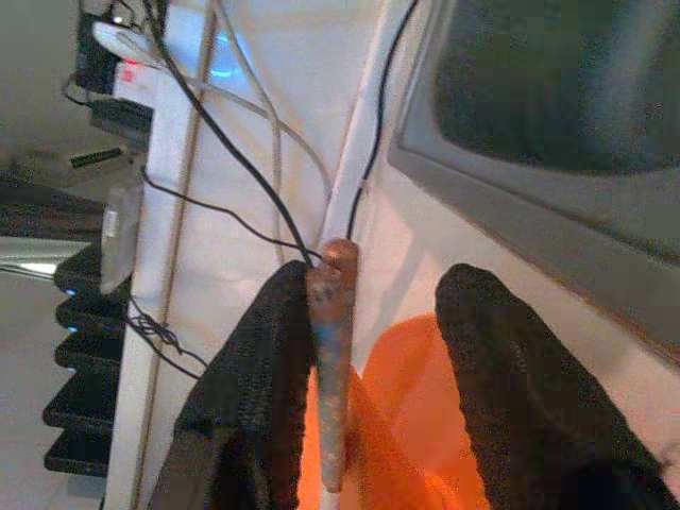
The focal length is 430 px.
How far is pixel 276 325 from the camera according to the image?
0.077 m

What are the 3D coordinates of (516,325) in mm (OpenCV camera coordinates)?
(30, 12, 74)

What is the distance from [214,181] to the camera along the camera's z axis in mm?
482

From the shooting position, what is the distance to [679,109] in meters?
0.325

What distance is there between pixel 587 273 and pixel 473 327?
0.072m

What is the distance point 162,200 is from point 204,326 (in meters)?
0.171

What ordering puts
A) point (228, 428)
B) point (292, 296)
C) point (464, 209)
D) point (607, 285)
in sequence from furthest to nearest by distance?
point (464, 209), point (607, 285), point (292, 296), point (228, 428)

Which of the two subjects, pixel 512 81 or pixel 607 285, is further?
pixel 512 81

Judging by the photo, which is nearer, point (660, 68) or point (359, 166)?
point (660, 68)

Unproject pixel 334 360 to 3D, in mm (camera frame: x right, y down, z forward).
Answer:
(-2, 23, 94)

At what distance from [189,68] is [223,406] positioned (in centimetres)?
44.3

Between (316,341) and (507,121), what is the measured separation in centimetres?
31.9

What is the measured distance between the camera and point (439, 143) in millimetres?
310

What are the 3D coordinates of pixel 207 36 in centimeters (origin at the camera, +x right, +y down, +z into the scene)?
(-13.4, -21.9, 42.3)

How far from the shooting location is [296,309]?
0.281ft

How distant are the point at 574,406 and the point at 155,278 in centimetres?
51.3

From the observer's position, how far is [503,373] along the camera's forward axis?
69 mm

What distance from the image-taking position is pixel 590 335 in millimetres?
124

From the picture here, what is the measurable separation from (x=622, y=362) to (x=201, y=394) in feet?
0.349

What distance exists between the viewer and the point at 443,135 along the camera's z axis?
315 mm

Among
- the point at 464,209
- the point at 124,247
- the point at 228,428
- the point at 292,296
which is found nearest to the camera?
the point at 228,428

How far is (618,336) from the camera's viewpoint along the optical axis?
11.5 cm

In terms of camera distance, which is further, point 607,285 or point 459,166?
point 459,166
